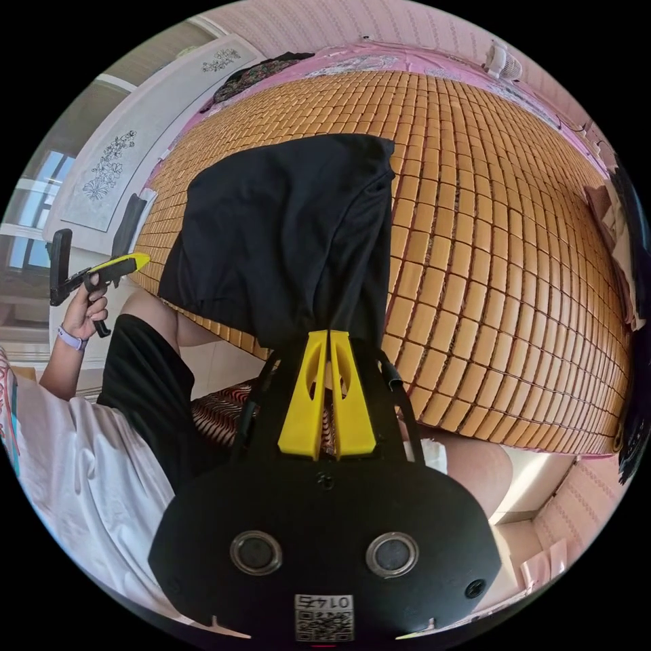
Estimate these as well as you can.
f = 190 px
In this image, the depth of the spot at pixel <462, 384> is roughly sixteen centimetres.
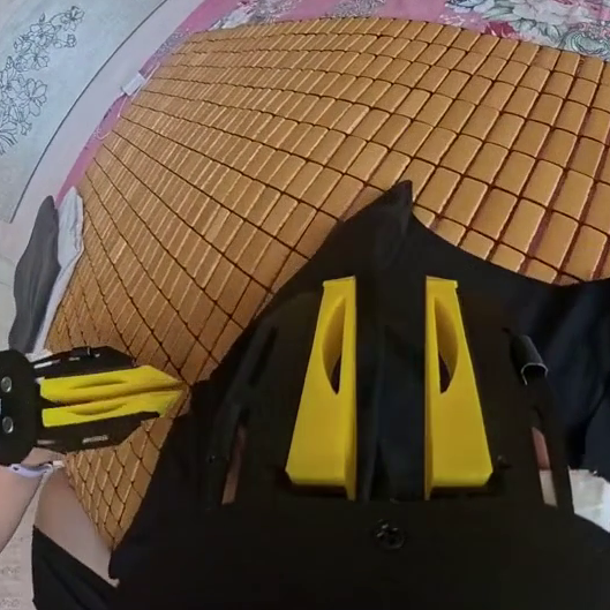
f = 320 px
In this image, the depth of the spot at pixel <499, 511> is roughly four centimetres.
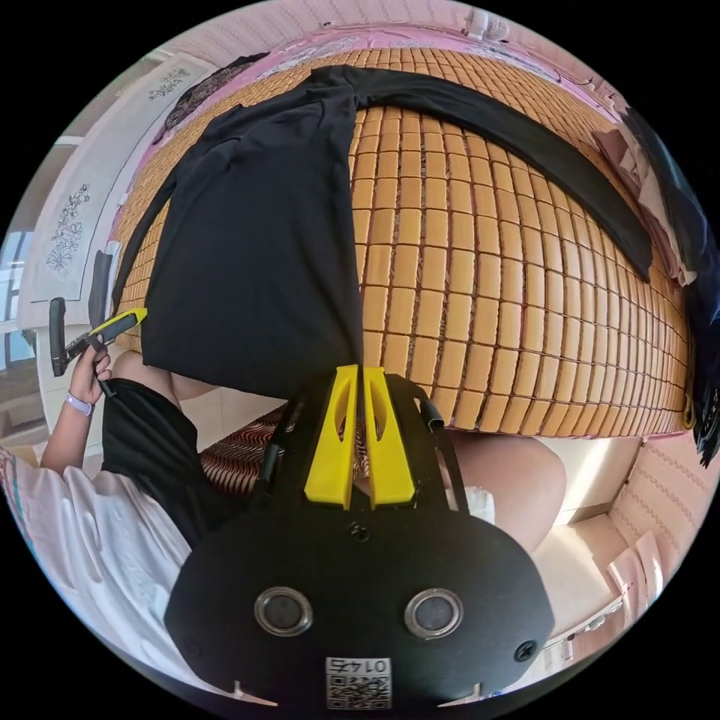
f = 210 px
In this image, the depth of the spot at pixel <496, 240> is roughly fourteen centimetres.
